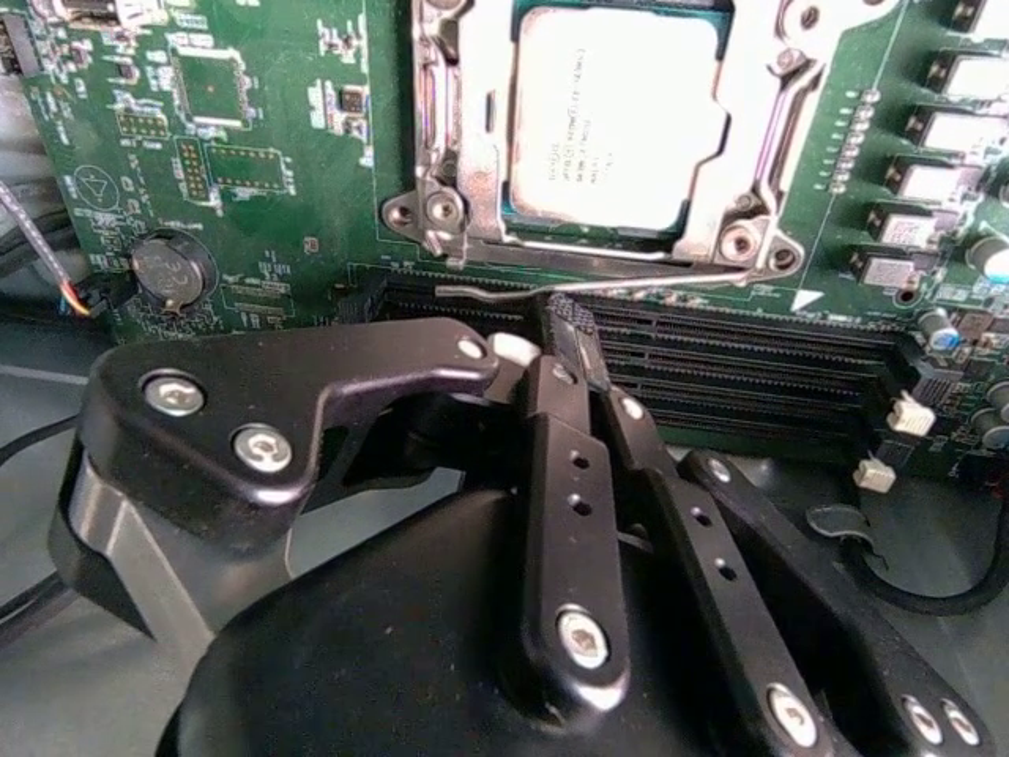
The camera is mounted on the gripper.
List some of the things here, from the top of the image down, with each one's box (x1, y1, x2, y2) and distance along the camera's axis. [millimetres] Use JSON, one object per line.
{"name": "metal CPU socket bracket", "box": [383, 0, 900, 284], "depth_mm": 120}
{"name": "green motherboard", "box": [0, 0, 1009, 475], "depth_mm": 150}
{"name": "silver capacitor", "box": [966, 237, 1009, 284], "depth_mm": 135}
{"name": "silver capacitor", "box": [918, 308, 962, 352], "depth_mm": 147}
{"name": "white plastic connector", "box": [888, 393, 936, 437], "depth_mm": 147}
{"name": "silver capacitor", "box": [971, 408, 1009, 451], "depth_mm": 159}
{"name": "white plastic connector", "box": [853, 457, 897, 494], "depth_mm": 158}

